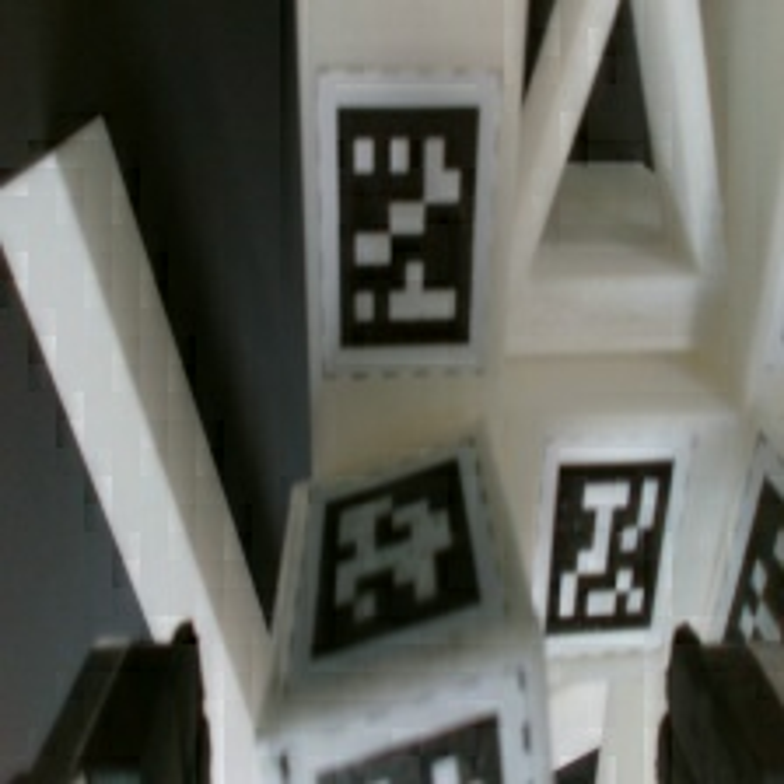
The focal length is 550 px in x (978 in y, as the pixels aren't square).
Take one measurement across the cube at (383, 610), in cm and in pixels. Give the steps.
Actual span ≈ 3.0 cm
Edges: (278, 610), (530, 610)
Span in pixels = 530 - 278 = 252 px
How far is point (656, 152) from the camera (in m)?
0.095
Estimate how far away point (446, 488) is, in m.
0.075
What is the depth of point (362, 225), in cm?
7.7
